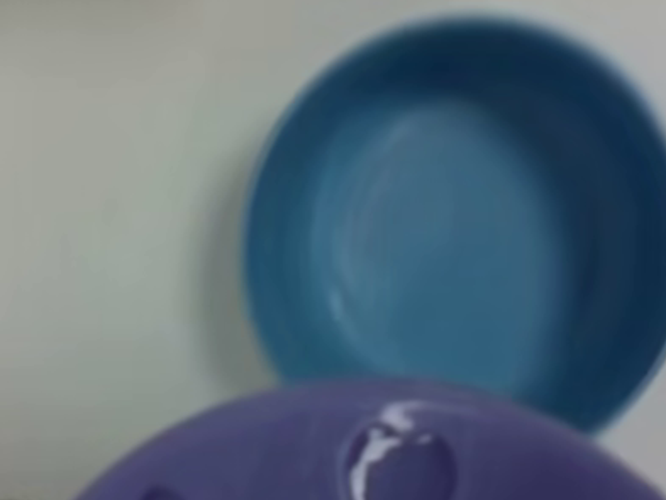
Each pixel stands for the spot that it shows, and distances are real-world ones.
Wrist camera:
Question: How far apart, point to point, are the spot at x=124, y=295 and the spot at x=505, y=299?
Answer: around 11.7 centimetres

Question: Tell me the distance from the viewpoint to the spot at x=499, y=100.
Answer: around 29.3 centimetres

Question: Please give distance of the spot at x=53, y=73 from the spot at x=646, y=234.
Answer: around 18.0 centimetres

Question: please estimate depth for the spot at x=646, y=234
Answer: around 28.5 centimetres

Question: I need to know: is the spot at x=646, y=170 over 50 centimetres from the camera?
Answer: no

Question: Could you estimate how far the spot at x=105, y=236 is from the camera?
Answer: around 31.7 centimetres

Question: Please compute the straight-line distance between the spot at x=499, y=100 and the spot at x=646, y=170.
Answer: around 4.4 centimetres

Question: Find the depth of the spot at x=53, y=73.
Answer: around 31.5 centimetres

